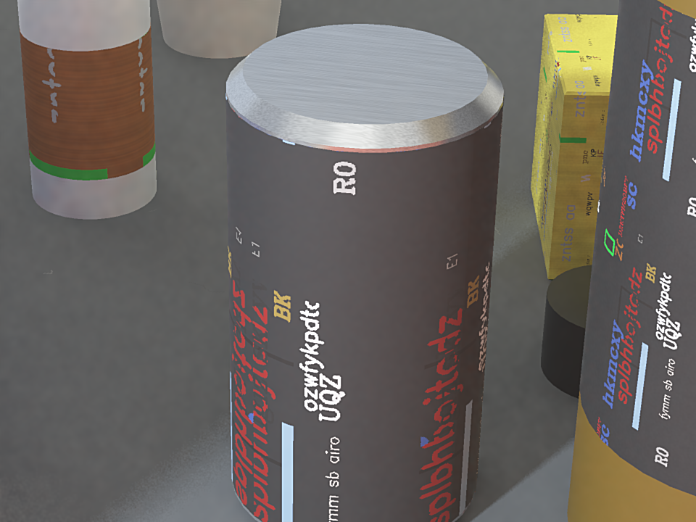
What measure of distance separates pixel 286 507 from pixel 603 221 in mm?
109

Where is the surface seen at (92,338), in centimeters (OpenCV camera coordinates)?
(-7.8, 2.4, 54.5)

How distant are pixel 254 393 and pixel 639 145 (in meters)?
0.116

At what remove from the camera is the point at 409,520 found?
45.2 centimetres

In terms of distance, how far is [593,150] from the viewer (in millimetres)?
556

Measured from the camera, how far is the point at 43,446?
0.496 metres

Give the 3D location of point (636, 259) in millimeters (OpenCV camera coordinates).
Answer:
(65, 0, 404)

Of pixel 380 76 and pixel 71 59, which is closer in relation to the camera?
pixel 380 76

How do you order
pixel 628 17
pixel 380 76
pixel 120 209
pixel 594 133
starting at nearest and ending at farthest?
pixel 628 17 < pixel 380 76 < pixel 594 133 < pixel 120 209

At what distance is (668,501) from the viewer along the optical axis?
0.422 metres

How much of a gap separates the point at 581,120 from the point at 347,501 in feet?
0.539

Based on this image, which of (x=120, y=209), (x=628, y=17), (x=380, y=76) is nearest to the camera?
(x=628, y=17)

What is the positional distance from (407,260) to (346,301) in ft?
0.057

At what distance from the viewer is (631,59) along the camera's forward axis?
0.391m

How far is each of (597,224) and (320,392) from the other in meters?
0.078

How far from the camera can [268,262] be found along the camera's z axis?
16.53 inches

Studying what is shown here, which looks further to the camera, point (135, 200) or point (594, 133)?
point (135, 200)

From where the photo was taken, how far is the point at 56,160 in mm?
600

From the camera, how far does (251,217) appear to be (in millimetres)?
419

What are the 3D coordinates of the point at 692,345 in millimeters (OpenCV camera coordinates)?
(77, 19, 400)

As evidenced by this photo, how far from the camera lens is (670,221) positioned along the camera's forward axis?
391 mm

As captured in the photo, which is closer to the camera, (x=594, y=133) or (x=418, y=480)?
(x=418, y=480)

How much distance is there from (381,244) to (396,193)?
0.013 metres
